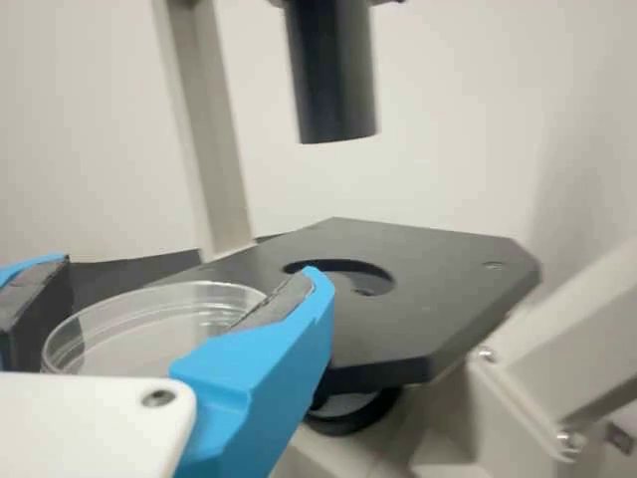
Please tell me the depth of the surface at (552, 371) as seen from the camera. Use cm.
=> 16.0 cm.
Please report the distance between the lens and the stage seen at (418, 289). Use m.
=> 0.214 m.
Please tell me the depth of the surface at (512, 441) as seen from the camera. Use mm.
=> 172 mm.
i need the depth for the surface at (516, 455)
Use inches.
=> 6.8 in.
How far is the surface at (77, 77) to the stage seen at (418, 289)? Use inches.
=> 35.8 in.
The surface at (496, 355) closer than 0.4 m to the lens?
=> Yes.
